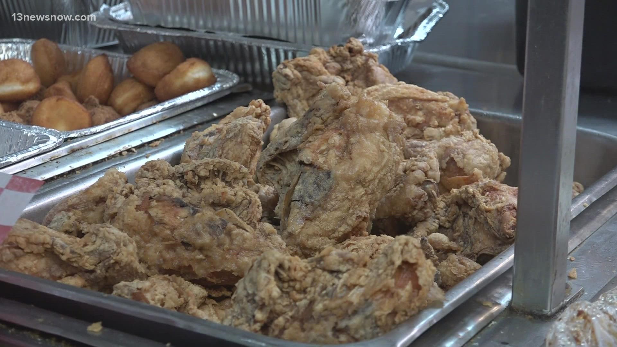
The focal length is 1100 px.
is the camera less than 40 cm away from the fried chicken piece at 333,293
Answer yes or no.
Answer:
No
